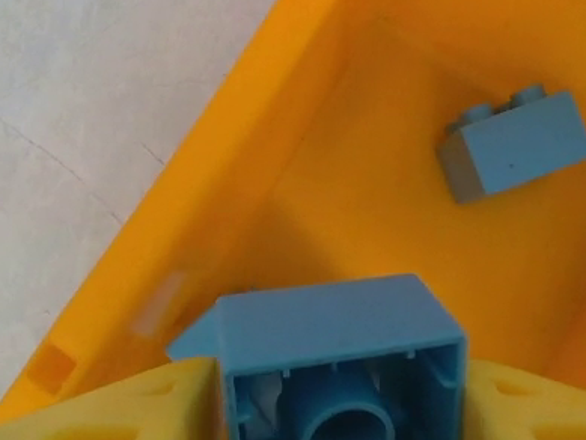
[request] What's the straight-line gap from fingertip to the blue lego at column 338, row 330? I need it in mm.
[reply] 18 mm
